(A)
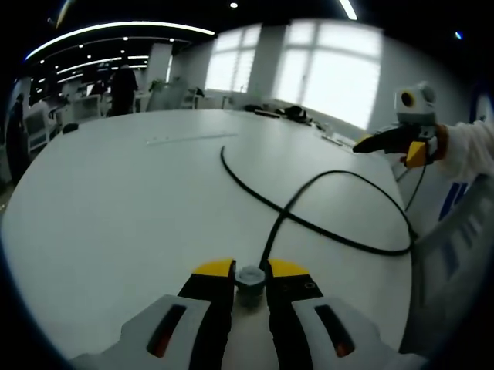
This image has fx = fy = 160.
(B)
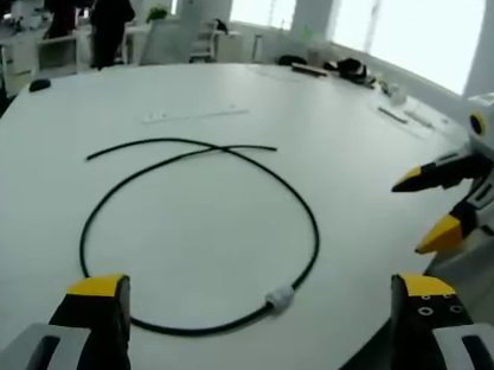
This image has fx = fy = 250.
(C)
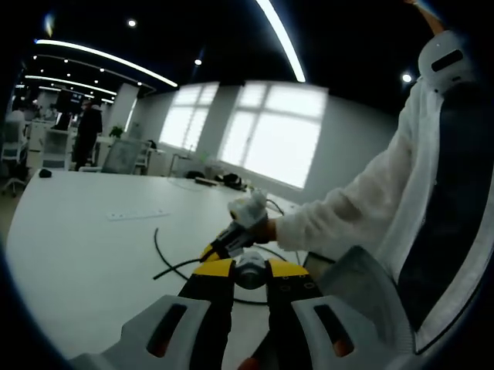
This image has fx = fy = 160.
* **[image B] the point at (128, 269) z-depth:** 10.0in
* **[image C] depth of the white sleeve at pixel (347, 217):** 12.0in
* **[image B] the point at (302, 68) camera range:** 50.8in
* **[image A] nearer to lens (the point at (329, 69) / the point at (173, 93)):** the point at (173, 93)
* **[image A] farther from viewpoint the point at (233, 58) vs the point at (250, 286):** the point at (233, 58)
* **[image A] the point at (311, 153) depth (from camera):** 21.0in
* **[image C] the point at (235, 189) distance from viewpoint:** 66.7in
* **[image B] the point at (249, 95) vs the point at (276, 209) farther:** the point at (249, 95)
